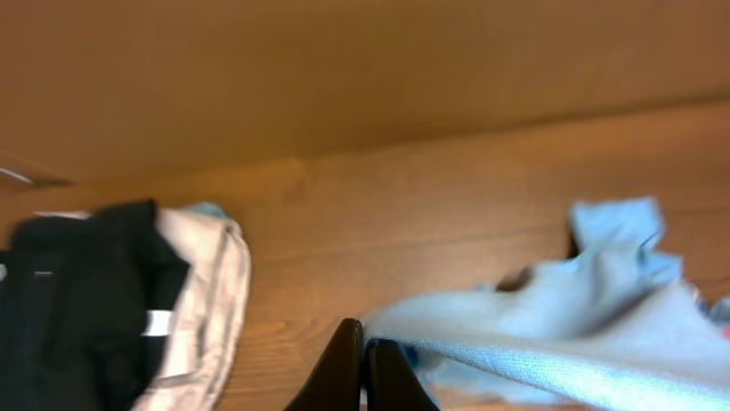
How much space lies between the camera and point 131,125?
0.464 meters

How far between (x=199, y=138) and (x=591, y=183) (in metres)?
0.563

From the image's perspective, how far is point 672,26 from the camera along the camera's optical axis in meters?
0.412

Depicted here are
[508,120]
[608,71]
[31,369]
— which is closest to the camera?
[31,369]

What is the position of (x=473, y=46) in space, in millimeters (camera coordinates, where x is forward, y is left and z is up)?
(401, -117, 174)

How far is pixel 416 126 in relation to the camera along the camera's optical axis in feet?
1.785

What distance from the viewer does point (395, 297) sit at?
498 mm

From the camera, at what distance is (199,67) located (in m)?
0.382

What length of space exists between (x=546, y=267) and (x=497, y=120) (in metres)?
0.225

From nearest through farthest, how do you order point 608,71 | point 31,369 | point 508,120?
1. point 31,369
2. point 608,71
3. point 508,120

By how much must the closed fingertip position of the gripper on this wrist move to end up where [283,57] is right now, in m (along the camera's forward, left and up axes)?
(0.287, 0.085, 0.187)

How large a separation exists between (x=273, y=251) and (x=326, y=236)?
80mm

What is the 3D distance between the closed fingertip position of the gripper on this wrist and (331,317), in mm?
417

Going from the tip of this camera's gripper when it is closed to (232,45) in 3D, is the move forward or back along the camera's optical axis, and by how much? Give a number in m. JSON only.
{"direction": "forward", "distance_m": 0.262}

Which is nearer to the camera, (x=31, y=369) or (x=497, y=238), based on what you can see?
(x=31, y=369)

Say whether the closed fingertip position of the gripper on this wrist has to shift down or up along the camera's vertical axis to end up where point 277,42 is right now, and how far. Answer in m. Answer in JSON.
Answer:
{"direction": "up", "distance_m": 0.193}

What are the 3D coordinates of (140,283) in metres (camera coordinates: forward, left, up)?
(0.390, 0.239, -0.082)

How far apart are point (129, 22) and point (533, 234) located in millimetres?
520

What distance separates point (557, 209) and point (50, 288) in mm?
607

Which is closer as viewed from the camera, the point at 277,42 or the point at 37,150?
the point at 277,42

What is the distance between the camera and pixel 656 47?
0.442m

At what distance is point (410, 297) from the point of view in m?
0.492

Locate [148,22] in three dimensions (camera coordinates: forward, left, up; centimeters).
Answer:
(32.3, 19.2, 16.2)

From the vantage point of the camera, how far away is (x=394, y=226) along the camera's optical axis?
536mm

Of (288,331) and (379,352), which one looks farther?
(288,331)

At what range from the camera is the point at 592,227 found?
50.1 cm

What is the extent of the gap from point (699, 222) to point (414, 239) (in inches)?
15.30
